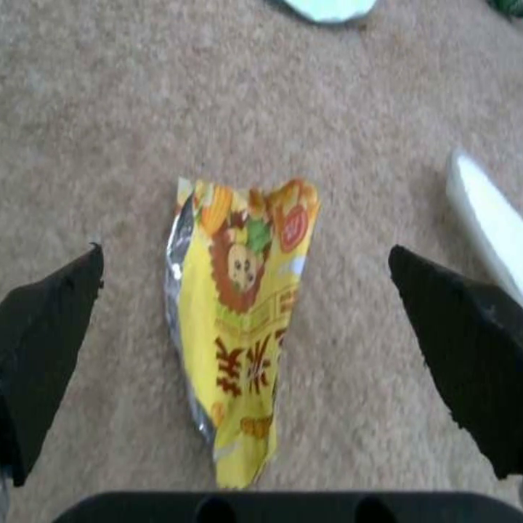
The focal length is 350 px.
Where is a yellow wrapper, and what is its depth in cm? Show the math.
Location: (242, 327)
Edges: (166, 317), (283, 338)
Size in the image = sqrt((283 - 166)**2 + (338 - 317)**2) = 119 px
Real size ~ 5.3 cm
Depth = focal length * real size / size in the image = 350 * 5.3 / 119 = 15.6 cm
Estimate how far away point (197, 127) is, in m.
0.22
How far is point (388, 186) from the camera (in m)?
0.27
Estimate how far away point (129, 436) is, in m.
0.14
